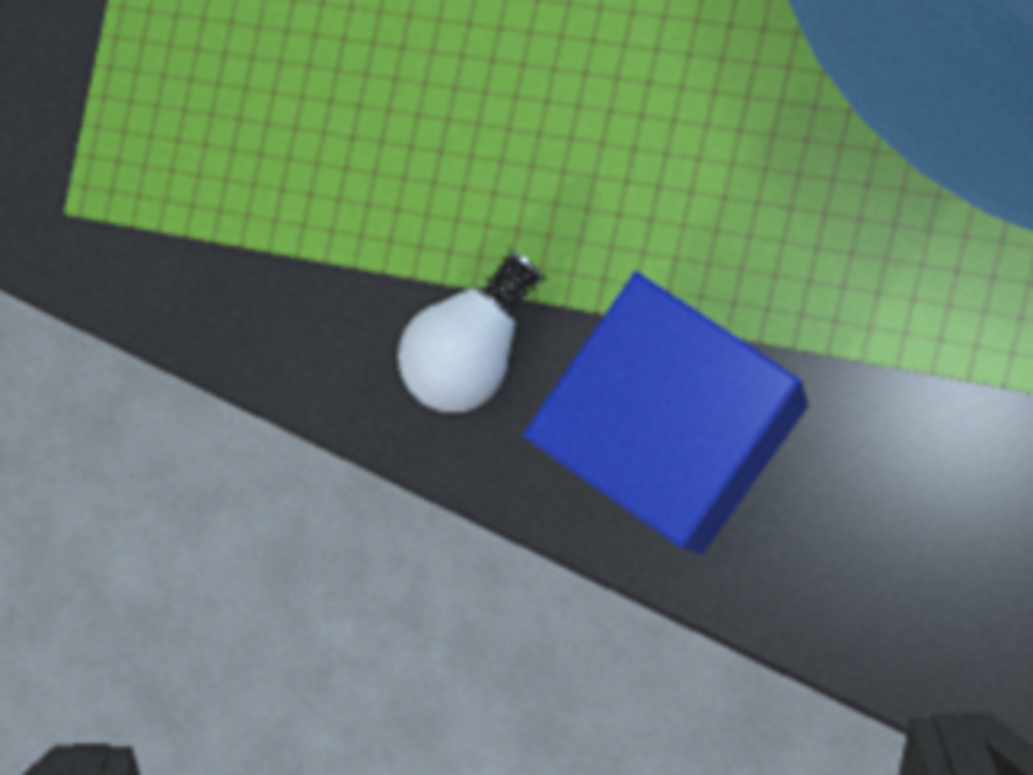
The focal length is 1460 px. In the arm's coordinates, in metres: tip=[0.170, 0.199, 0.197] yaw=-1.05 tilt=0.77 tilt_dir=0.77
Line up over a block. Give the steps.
Block: at (667, 413)
Where the gripper would land, going straight down: (762, 655)
Error right in the image: about -0.016 m
Error up in the image: about 0.057 m
Image right, in the arm's axes = (cos(yaw), sin(yaw)) = (cos(-1.05), sin(-1.05)) = (0.498, -0.867)
Image up, in the arm's axes = (-sin(yaw), cos(yaw)) = (0.867, 0.498)
Move = error right * image right + error up * image up = -0.016 * (0.498, -0.867) + 0.057 * (0.867, 0.498) = (0.041, 0.042) m
Goal = tip + move = (0.170, 0.199) + (0.041, 0.042) = (0.211, 0.241) m
Length of the move = sqrt(0.041^2 + 0.042^2) = 0.059 m
Lined up to begin with (within 0.02 m)? 0.059 >= 0.02, so no
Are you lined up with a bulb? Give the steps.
Bulb: at (467, 339)
Where the gripper would land, going straight down: (762, 655)
Error right in the image: about -0.067 m
Error up in the image: about 0.082 m
Image right, in the arm's axes = (cos(yaw), sin(yaw)) = (cos(-1.05), sin(-1.05)) = (0.498, -0.867)
Image up, in the arm's axes = (-sin(yaw), cos(yaw)) = (0.867, 0.498)
Move = error right * image right + error up * image up = -0.067 * (0.498, -0.867) + 0.082 * (0.867, 0.498) = (0.038, 0.099) m
Goal = tip + move = (0.170, 0.199) + (0.038, 0.099) = (0.208, 0.298) m
Length of the move = sqrt(0.038^2 + 0.099^2) = 0.106 m
Lined up (within 0.02 m)? 0.106 >= 0.02, so no
